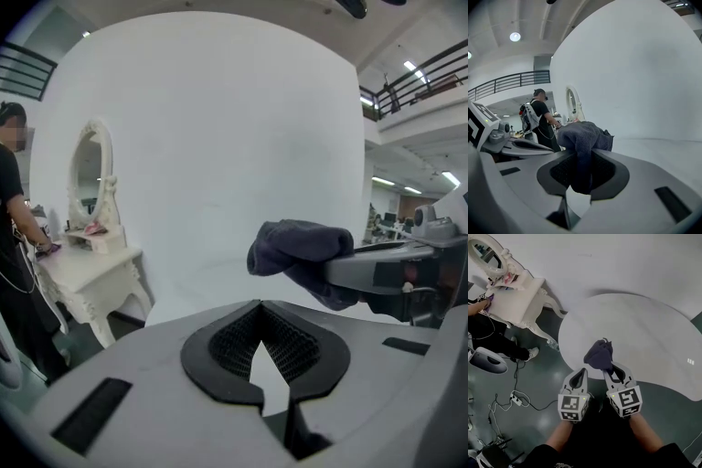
Question: What's the camera depth reading for the cloth located at [300, 253]?
A. 6.4 cm B. 11.2 cm
Answer: B.

Question: By how much does the camera's distance to the point at [204, 240] exceed its distance to the point at [243, 294]?
A. 4.7 cm B. 8.5 cm C. 15.3 cm D. 27.7 cm
Answer: D.

Question: Say how far the cloth located at [300, 253] is from the point at [217, 234].
A. 60.3 cm B. 35.7 cm C. 102.0 cm D. 172.6 cm
Answer: A.

Question: How far is the point at [217, 234] from me, looking through this camera?
A. 36.0 cm B. 69.8 cm C. 135.3 cm
Answer: B.

Question: Estimate the distance that separates the point at [243, 294] and the point at [346, 321].
A. 40.9 cm B. 22.9 cm C. 73.3 cm
Answer: A.

Question: Quick one: depth of the point at [146, 240]?
A. 144.8 cm B. 76.4 cm
Answer: B.

Question: So how far away from us is the point at [346, 321] in this picture?
A. 5.6 cm B. 11.2 cm
Answer: A.

Question: Could you work out the distance between the point at [146, 240] and the point at [204, 240]?
A. 36.0 cm B. 11.5 cm C. 20.3 cm
Answer: A.

